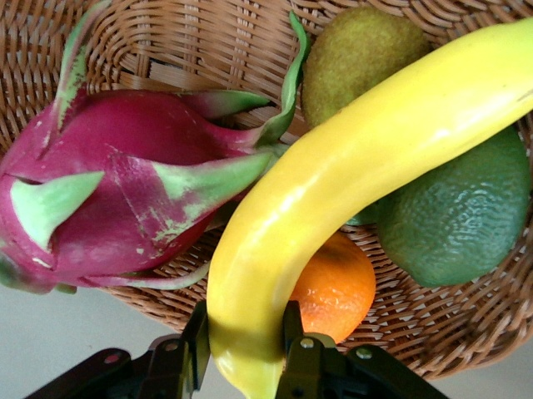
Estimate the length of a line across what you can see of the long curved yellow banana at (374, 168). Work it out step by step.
Real span ≈ 16.6 cm
Endpoints: (211, 350), (504, 24)
Apparent span = √((504 - 211)² + (350 - 24)²) = 438 px
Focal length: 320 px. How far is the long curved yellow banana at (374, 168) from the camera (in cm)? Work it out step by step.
Distance from the camera = focal length × real span / apparent span = 320 × 16.6 / 438 = 12.1 cm
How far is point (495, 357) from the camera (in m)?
0.156
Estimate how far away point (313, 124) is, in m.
0.157
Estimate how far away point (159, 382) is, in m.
0.090
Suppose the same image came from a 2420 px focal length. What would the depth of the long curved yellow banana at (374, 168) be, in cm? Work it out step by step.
Distance from the camera = focal length × real span / apparent span = 2420 × 16.6 / 438 = 91.7 cm
